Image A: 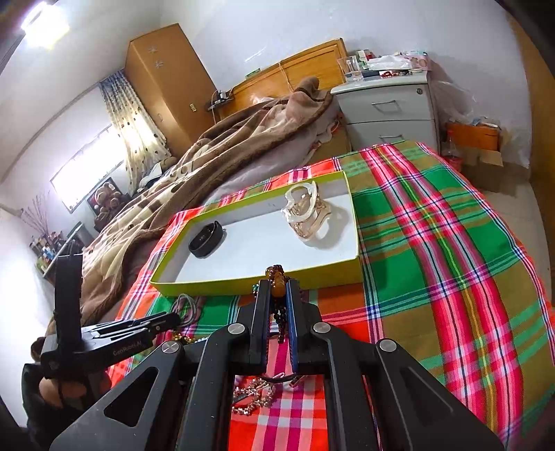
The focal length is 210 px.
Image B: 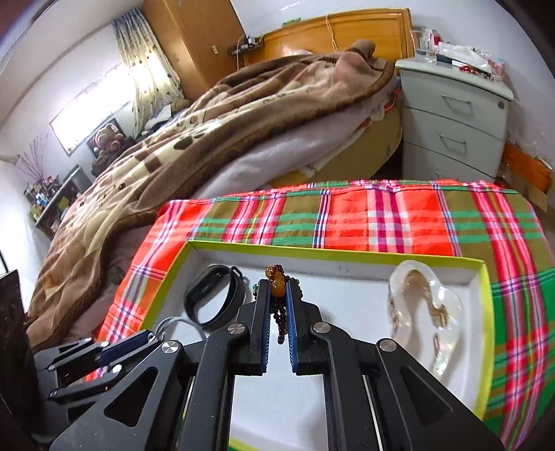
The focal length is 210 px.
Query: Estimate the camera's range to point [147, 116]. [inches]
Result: Roughly 69.3 inches.
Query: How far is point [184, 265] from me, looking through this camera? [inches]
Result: Roughly 8.3 inches.
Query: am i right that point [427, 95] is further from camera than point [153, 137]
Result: No.
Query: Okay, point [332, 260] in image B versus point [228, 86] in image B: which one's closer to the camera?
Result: Point [332, 260] in image B.
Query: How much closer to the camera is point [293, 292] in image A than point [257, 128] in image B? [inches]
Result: 13.0 inches.
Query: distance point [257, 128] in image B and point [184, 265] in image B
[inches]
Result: Roughly 14.0 inches.
